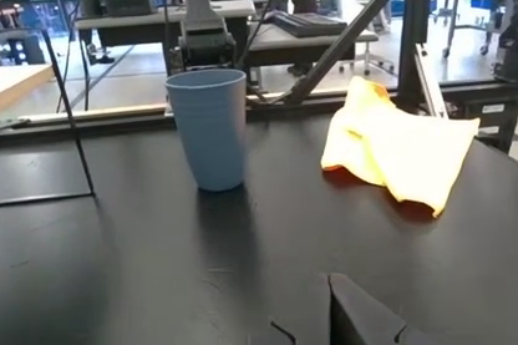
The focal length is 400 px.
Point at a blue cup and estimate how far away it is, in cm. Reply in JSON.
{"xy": [208, 90], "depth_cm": 39.7}
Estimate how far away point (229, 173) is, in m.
0.46
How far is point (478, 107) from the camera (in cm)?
77.2
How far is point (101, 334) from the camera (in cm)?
28.7
